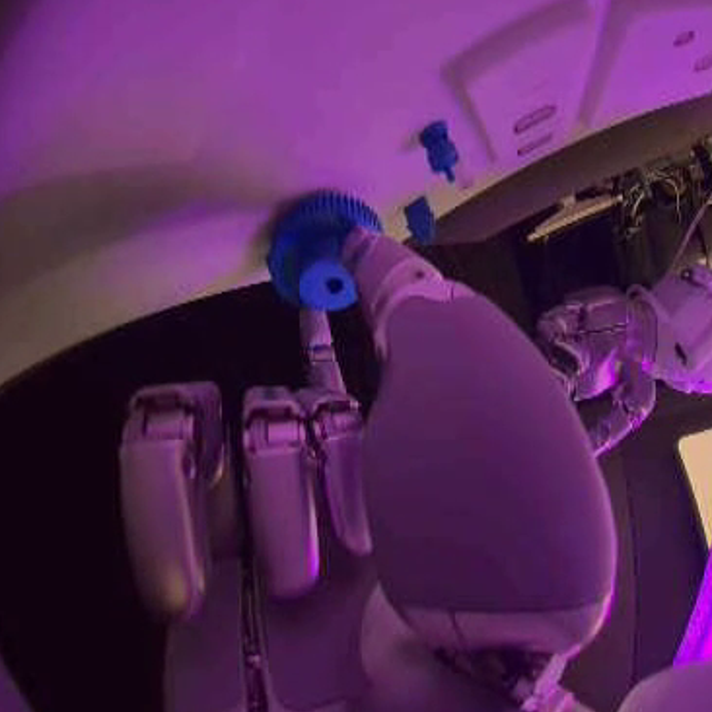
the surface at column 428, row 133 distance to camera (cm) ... 9.7
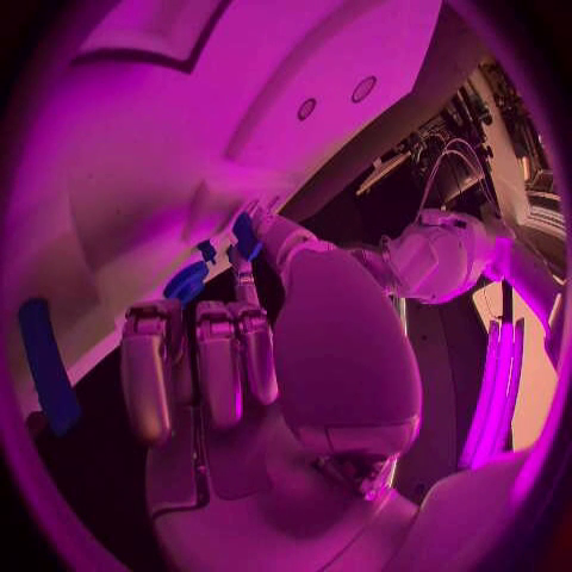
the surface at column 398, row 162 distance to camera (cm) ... 95.4
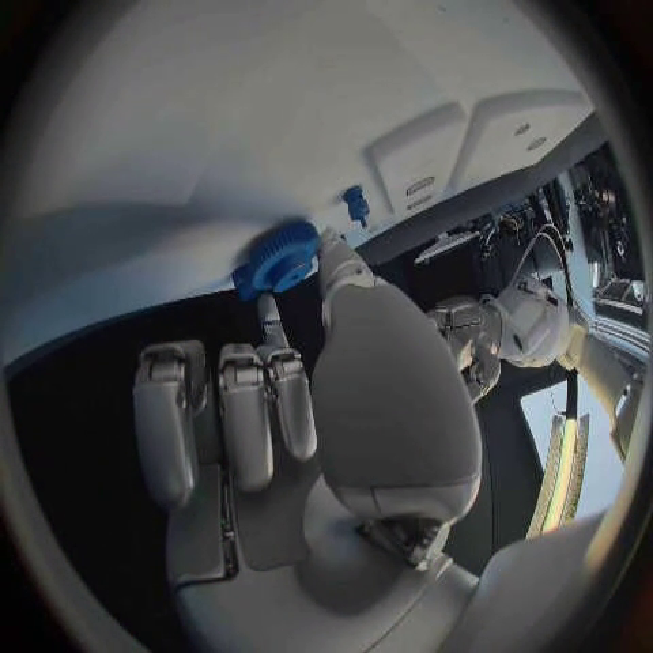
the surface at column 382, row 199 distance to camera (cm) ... 13.6
